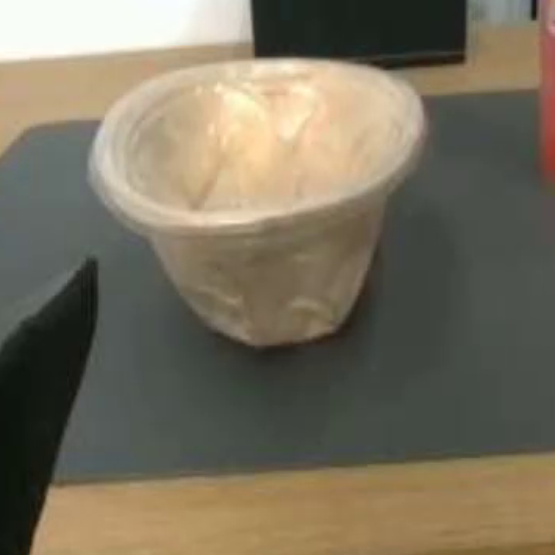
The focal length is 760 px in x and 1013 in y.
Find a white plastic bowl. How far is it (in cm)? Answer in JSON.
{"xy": [254, 169], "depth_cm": 41.6}
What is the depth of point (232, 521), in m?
0.266
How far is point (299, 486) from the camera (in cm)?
27.6
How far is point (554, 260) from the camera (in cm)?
39.2
